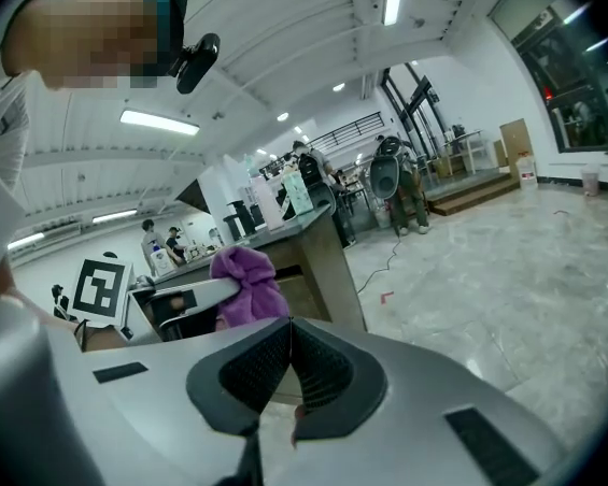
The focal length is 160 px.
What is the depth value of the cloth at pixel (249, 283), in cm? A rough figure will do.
20 cm or so.
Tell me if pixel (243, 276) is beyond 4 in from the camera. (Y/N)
Y.
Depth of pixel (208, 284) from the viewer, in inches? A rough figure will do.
Close to 7 in.
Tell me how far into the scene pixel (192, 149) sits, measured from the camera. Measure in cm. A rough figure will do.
About 263 cm from the camera.
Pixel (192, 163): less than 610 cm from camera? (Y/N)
Y.
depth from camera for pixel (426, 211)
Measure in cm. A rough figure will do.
Approximately 223 cm.
